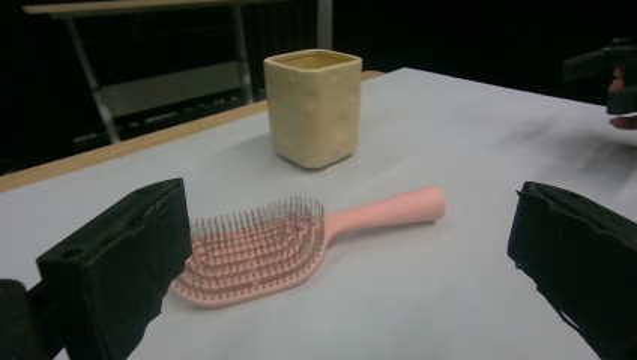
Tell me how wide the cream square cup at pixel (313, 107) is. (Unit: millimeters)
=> 100mm.
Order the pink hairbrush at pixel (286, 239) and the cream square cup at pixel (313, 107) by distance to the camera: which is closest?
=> The pink hairbrush.
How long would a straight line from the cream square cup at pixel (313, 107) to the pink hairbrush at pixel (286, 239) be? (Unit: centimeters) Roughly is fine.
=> 14cm.
